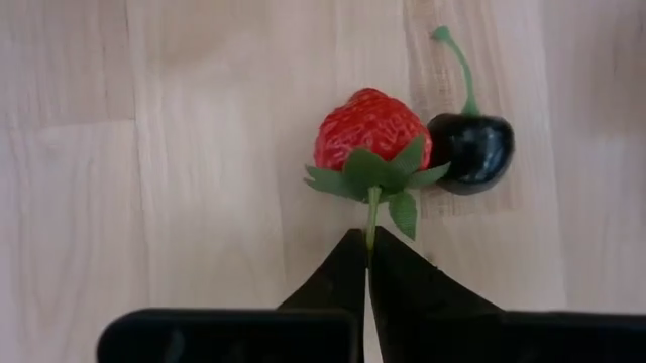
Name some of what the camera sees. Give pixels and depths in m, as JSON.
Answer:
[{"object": "dark cherry", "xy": [471, 151], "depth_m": 0.092}, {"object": "red strawberry", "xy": [368, 127], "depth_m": 0.087}, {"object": "table", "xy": [151, 151], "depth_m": 0.108}]

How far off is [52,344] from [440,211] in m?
0.14

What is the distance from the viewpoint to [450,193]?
111 millimetres

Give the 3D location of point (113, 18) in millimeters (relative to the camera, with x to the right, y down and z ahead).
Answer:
(-70, -55, 107)

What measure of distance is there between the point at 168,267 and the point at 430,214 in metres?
0.09

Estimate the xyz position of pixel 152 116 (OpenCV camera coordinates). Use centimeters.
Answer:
(-5.8, -2.3, 10.8)

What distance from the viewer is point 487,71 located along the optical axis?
0.11 m

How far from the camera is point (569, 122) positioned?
0.366 feet

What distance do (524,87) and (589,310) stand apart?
0.266 ft

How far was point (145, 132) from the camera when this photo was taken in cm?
10.8

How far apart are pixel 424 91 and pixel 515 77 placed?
0.03m

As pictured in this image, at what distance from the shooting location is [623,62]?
0.11 m

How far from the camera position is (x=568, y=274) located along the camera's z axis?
11.3 centimetres

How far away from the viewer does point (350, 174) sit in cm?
8.8

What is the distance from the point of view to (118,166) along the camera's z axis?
0.11 meters
